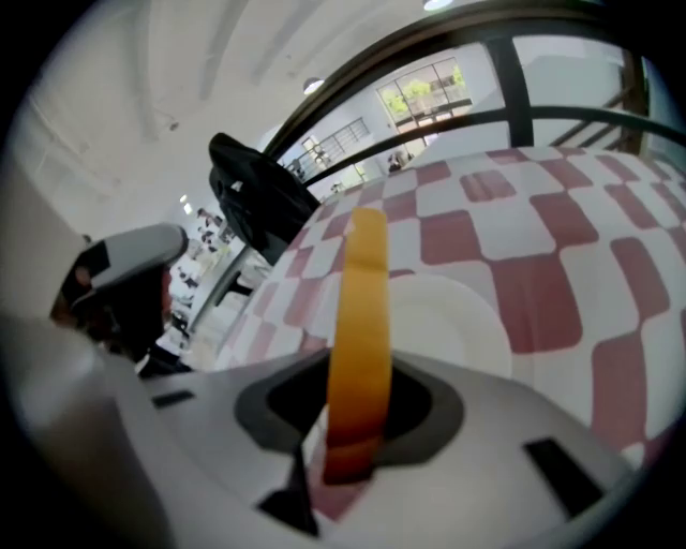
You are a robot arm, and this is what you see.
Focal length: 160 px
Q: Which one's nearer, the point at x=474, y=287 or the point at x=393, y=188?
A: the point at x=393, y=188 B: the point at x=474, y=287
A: B: the point at x=474, y=287
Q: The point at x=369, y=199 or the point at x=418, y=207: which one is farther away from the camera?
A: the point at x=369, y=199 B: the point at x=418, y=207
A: A: the point at x=369, y=199
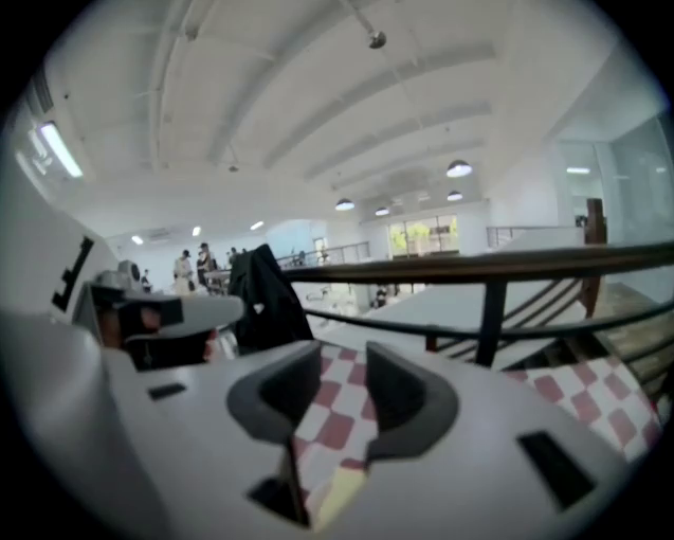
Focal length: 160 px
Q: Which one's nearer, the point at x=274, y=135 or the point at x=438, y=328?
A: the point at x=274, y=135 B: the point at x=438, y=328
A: B: the point at x=438, y=328
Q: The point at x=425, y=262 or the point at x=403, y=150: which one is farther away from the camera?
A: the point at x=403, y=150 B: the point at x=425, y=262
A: A: the point at x=403, y=150
